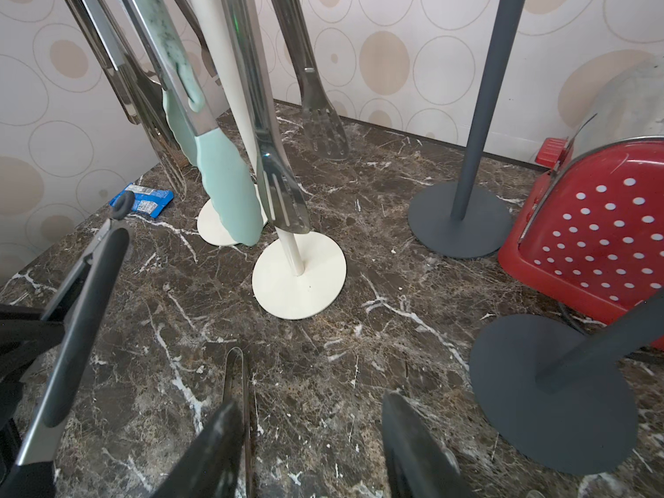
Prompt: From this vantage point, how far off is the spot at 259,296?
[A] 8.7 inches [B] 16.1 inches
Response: [B] 16.1 inches

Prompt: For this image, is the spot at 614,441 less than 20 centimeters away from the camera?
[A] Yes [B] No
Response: [B] No

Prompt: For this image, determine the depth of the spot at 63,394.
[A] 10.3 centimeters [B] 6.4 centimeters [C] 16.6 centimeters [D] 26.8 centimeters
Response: [C] 16.6 centimeters

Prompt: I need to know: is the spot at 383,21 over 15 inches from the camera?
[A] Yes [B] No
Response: [A] Yes

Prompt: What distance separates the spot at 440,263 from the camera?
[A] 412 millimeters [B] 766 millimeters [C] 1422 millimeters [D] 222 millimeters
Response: [A] 412 millimeters

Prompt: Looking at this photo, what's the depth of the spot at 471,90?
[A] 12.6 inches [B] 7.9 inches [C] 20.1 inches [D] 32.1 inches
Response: [C] 20.1 inches

